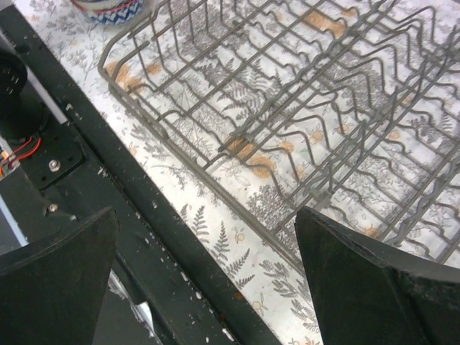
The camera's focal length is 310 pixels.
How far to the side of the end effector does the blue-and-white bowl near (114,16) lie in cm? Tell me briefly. Maybe 13.8 cm left.
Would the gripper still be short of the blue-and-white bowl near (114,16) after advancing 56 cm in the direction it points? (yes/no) No
